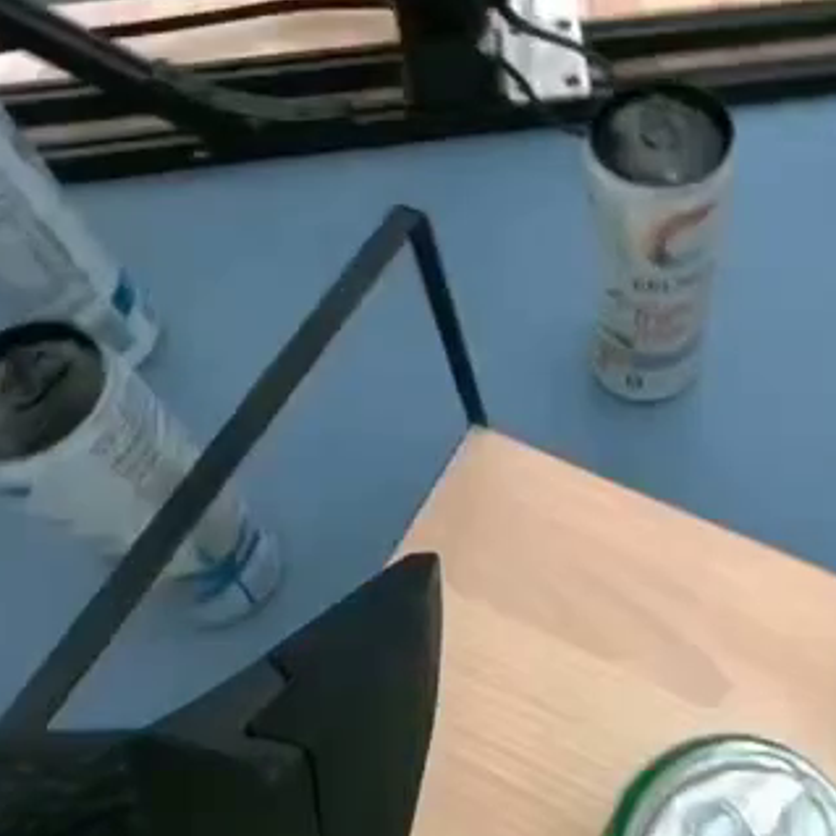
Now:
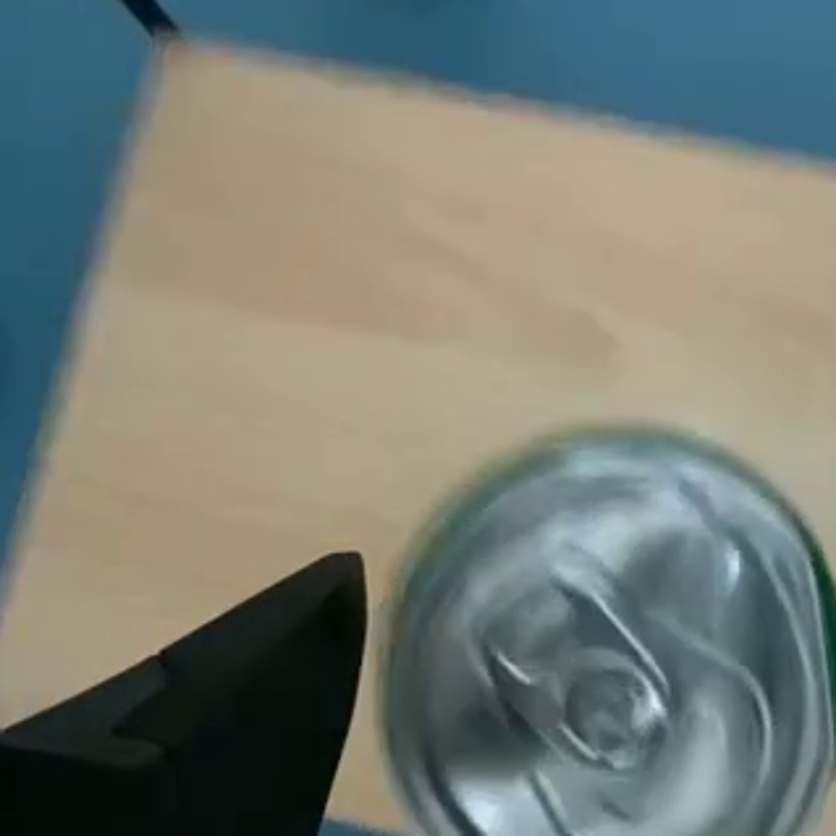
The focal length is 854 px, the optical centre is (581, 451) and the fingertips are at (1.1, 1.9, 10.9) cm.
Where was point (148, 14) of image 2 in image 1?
[473, 412]
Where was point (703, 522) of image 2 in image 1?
[809, 796]
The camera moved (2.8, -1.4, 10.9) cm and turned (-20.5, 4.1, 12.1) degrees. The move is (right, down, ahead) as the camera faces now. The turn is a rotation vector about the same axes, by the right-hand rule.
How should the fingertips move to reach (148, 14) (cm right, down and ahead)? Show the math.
In image 1: (473, 412)
Lens distortion: small
With the camera's turn undone = (473, 412) rotated by (20.5, -4.1, -12.1) degrees = (358, 120)
Shift in x = 358 - 148 = 210 px
Pixels from centre = 358 - 581 = -223 px
Depth = (focal length × move right - pixels from centre × move ahead) / shift = (854 × 2.8 - (-223) × 10.9) / 210 = (2391.2 - (-2430.7)) / 210 = 4821.9 / 210 = 23.0 cm
Right of the camera ≈ -11.8 cm
Down from the camera ≈ -11.9 cm
From the fingertips = (right, down, depth) - fingertips = (-11.8, -11.9, 23.0) - (1.1, 1.9, 10.9) = (-12.9, -13.8, 12.1) cm
If I closed now, would that point be between the fingertips? no
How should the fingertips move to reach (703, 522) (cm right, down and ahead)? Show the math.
In image 1: (809, 796)
Lens distortion: small
With the camera's turn undone = (809, 796) rotated by (20.5, -4.1, -12.1) degrees = (763, 429)
Shift in y = 429 - 522 = -93 px
Pixels from centre = 429 - 451 = -22 px
Depth = (focal length × move down - pixels from centre × move ahead) / shift = (854 × (-1.4) - (-22) × 10.9) / (-93) = (-1195.6 - (-239.8)) / (-93) = -955.8 / (-93) = 10.3 cm
Right of the camera = (x - centre x) × depth / focal length = (703 - 581) × 10.3 / 854 = 1.5 cm
Down from the camera = (y - centre y) × depth / focal length = (522 - 451) × 10.3 / 854 = 0.9 cm
From the fingertips = (right, down, depth) - fingertips = (1.5, 0.9, 10.3) - (1.1, 1.9, 10.9) = (0.4, -1.0, -0.6) cm
If I closed now, would that point be between the fingertips? maybe
